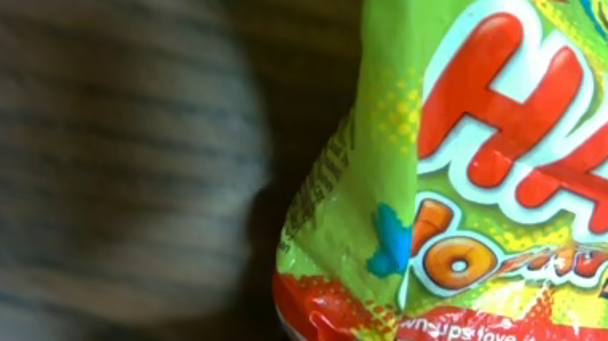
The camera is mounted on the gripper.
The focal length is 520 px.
Question: Estimate the distance that separates pixel [433, 112] and pixel [519, 247].
A) 1.0 cm B) 1.5 cm C) 3.6 cm D) 2.3 cm
Answer: C) 3.6 cm

Question: Of pixel [519, 247] and pixel [501, 3], is the latter farther from the camera?
A) Yes B) No
Answer: B) No

Question: Along the viewing direction, how far away is pixel [433, 112]?
A) 8.0 cm B) 4.4 cm
Answer: A) 8.0 cm

Question: Who's farther from the camera here, pixel [281, 104] or pixel [415, 93]?
A) pixel [415, 93] B) pixel [281, 104]
Answer: B) pixel [281, 104]

Question: distance from pixel [602, 220] to pixel [415, 93]?
A) 33.4 cm B) 5.1 cm C) 9.5 cm D) 17.8 cm
Answer: B) 5.1 cm

Question: What distance is pixel [602, 220] from the camera at?
A) 9.7 cm B) 2.2 cm C) 4.6 cm
Answer: A) 9.7 cm

Question: Estimate how far pixel [281, 104] lies from pixel [63, 133] in the physical scene.
A) 3.9 cm B) 0.6 cm C) 1.2 cm D) 2.1 cm
Answer: A) 3.9 cm

